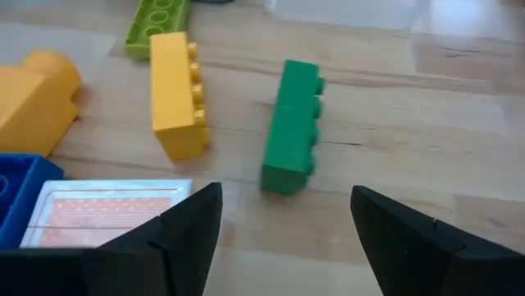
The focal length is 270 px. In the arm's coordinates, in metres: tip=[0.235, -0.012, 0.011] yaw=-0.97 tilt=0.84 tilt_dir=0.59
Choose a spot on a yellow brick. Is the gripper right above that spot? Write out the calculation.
Yellow brick: at (176, 94)
Spot straight below the gripper: (282, 214)
Error right in the picture ≈ -0.053 m
Error up in the picture ≈ 0.051 m
Picture right, in the arm's axes = (cos(yaw), sin(yaw)) = (cos(-0.97), sin(-0.97)) = (0.565, -0.825)
Picture up, in the arm's axes = (-sin(yaw), cos(yaw)) = (0.825, 0.565)
Move = error right * picture right + error up * picture up = -0.053 * (0.565, -0.825) + 0.051 * (0.825, 0.565) = (0.012, 0.073) m
Goal = tip + move = (0.235, -0.012) + (0.012, 0.073) = (0.247, 0.061) m
Length of the move = sqrt(0.012^2 + 0.073^2) = 0.074 m
Lined up (within 0.02 m)? 0.074 >= 0.02, so no
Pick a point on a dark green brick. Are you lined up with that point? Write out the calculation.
Dark green brick: at (291, 127)
Spot straight below the gripper: (282, 214)
Error right in the picture ≈ 0.003 m
Error up in the picture ≈ 0.033 m
Picture right, in the arm's axes = (cos(yaw), sin(yaw)) = (cos(-0.97), sin(-0.97)) = (0.565, -0.825)
Picture up, in the arm's axes = (-sin(yaw), cos(yaw)) = (0.825, 0.565)
Move = error right * picture right + error up * picture up = 0.003 * (0.565, -0.825) + 0.033 * (0.825, 0.565) = (0.029, 0.016) m
Goal = tip + move = (0.235, -0.012) + (0.029, 0.016) = (0.264, 0.004) m
Length of the move = sqrt(0.029^2 + 0.016^2) = 0.033 m
Lined up (within 0.02 m)? 0.033 >= 0.02, so no
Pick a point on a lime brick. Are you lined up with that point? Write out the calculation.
Lime brick: at (156, 16)
Spot straight below the gripper: (282, 214)
Error right in the picture ≈ -0.086 m
Error up in the picture ≈ 0.136 m
Picture right, in the arm's axes = (cos(yaw), sin(yaw)) = (cos(-0.97), sin(-0.97)) = (0.565, -0.825)
Picture up, in the arm's axes = (-sin(yaw), cos(yaw)) = (0.825, 0.565)
Move = error right * picture right + error up * picture up = -0.086 * (0.565, -0.825) + 0.136 * (0.825, 0.565) = (0.064, 0.148) m
Goal = tip + move = (0.235, -0.012) + (0.064, 0.148) = (0.299, 0.136) m
Length of the move = sqrt(0.064^2 + 0.148^2) = 0.161 m
Lined up (within 0.02 m)? 0.161 >= 0.02, so no
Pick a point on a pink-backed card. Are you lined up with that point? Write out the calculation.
Pink-backed card: at (107, 212)
Spot straight below the gripper: (282, 214)
Error right in the picture ≈ -0.078 m
Error up in the picture ≈ -0.005 m
Picture right, in the arm's axes = (cos(yaw), sin(yaw)) = (cos(-0.97), sin(-0.97)) = (0.565, -0.825)
Picture up, in the arm's axes = (-sin(yaw), cos(yaw)) = (0.825, 0.565)
Move = error right * picture right + error up * picture up = -0.078 * (0.565, -0.825) + (-0.005) * (0.825, 0.565) = (-0.048, 0.062) m
Goal = tip + move = (0.235, -0.012) + (-0.048, 0.062) = (0.187, 0.050) m
Length of the move = sqrt((-0.048)^2 + 0.062^2) = 0.078 m
Lined up (within 0.02 m)? 0.078 >= 0.02, so no
